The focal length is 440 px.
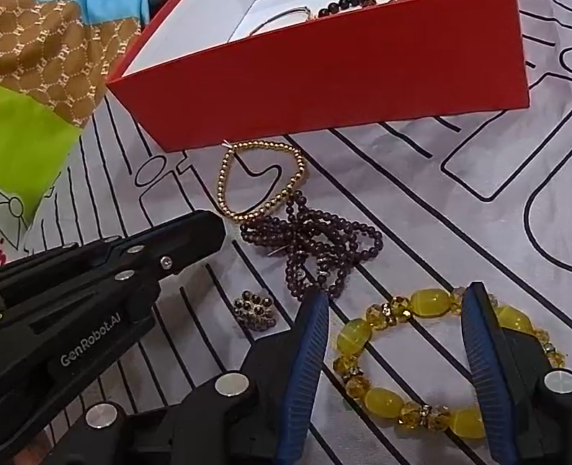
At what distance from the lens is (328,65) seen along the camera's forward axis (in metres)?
0.187

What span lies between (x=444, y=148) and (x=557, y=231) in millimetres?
64

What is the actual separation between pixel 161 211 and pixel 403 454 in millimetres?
189

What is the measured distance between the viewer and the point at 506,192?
0.161 meters

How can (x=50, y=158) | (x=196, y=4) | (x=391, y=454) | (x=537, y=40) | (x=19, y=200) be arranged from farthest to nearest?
1. (x=50, y=158)
2. (x=19, y=200)
3. (x=196, y=4)
4. (x=537, y=40)
5. (x=391, y=454)

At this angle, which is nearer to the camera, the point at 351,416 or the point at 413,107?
the point at 351,416

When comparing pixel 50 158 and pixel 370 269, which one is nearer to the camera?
pixel 370 269

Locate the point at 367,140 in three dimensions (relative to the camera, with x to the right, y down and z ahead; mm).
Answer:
(39, -45, 211)

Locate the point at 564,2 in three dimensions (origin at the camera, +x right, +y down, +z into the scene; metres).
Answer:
(0.153, -0.132, 0.193)

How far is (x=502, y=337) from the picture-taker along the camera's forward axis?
0.087 metres

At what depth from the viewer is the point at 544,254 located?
0.142 meters

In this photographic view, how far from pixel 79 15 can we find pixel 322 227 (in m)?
0.470

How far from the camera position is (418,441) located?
0.136m

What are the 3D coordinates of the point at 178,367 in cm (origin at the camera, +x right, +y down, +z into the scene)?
(-5.3, 6.3, 20.1)

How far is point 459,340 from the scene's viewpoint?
0.146 m

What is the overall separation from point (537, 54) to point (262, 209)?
16.0 cm

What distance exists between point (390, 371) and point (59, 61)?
51.1 centimetres

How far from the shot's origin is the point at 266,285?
19.9 centimetres

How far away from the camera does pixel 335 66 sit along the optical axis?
0.187m

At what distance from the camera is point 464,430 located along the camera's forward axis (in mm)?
128

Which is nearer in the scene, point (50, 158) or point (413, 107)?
point (413, 107)

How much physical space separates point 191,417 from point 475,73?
166 millimetres

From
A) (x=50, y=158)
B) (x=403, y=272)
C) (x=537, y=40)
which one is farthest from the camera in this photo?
(x=50, y=158)
